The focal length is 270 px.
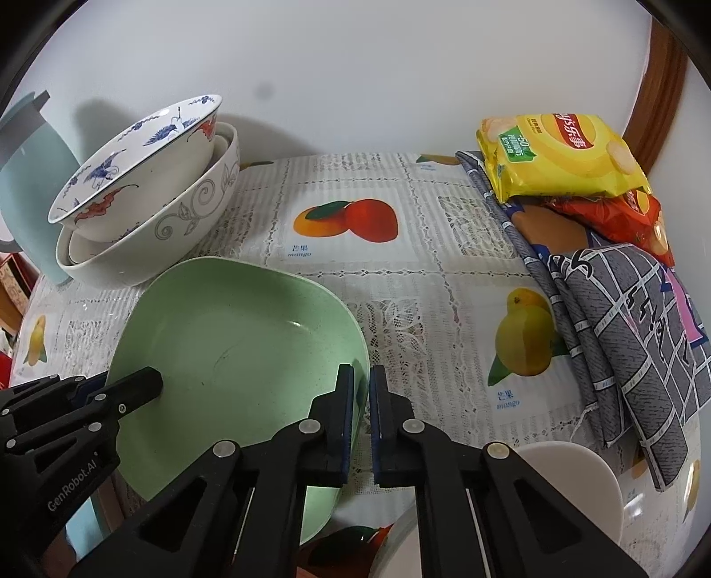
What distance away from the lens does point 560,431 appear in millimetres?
128

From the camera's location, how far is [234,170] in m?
0.179

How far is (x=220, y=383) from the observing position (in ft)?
0.450

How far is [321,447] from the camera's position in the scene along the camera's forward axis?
0.070 meters

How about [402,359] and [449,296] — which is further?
[449,296]

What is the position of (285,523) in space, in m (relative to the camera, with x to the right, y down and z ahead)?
(-0.015, 0.045, 0.041)

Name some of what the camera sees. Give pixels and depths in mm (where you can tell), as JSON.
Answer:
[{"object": "bench", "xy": [445, 284], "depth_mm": 181}, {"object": "folded grey checked cloth", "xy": [622, 320]}, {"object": "orange-red packet", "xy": [622, 218]}]

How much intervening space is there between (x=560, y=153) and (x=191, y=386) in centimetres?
33.6

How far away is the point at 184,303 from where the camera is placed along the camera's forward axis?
0.468 feet

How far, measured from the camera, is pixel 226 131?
181mm

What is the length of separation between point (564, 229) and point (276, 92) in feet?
1.074

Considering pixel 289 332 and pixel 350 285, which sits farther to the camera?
pixel 350 285

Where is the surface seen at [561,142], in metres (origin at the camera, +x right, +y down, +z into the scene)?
(0.186, -0.149, 0.170)

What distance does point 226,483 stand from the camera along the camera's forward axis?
50mm

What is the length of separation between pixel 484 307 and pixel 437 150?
22.4 centimetres

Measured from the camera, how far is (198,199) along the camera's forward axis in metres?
0.144

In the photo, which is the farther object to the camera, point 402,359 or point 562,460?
point 402,359

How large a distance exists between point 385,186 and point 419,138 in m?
0.104
